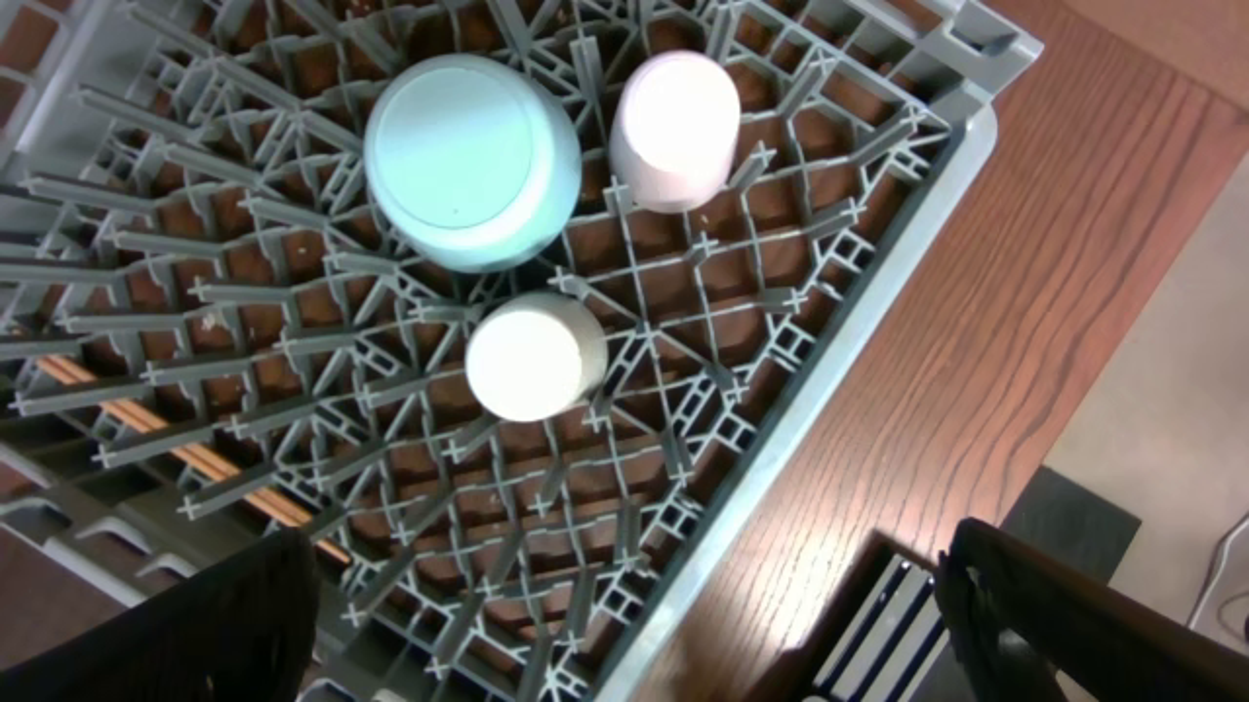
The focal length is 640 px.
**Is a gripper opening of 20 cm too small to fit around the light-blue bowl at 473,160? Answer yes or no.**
no

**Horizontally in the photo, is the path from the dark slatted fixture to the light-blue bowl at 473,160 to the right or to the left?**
left

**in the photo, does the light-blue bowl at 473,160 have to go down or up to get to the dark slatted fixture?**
down

